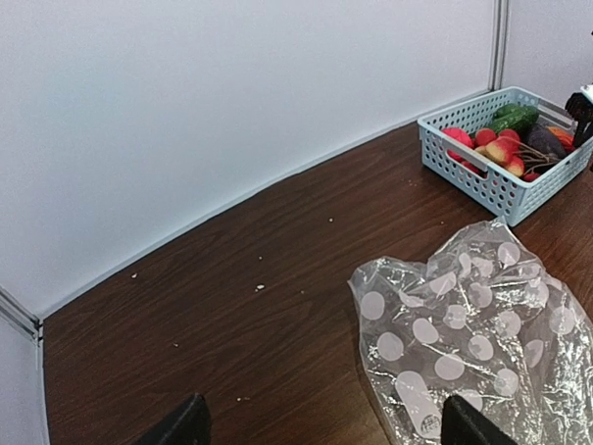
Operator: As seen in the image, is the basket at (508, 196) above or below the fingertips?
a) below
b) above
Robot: b
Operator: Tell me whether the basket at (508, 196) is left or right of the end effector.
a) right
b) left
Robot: a
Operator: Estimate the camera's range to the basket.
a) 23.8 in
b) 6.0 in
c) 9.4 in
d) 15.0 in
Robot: d
